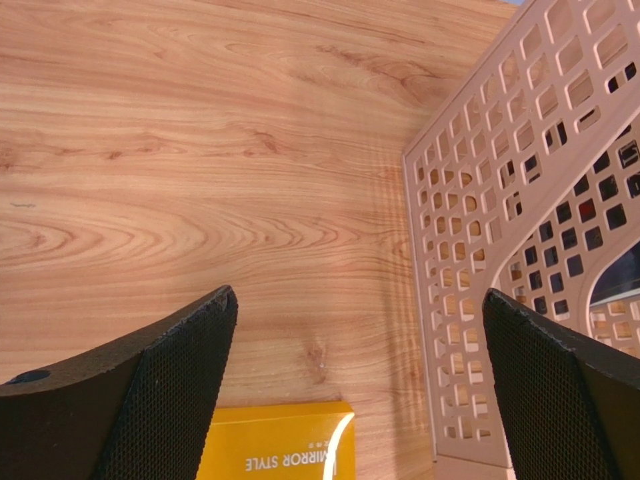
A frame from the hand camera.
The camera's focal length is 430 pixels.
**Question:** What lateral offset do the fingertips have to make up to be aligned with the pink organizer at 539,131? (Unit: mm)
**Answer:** Right: 96 millimeters

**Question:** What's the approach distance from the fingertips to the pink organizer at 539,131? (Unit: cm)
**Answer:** 11.5 centimeters

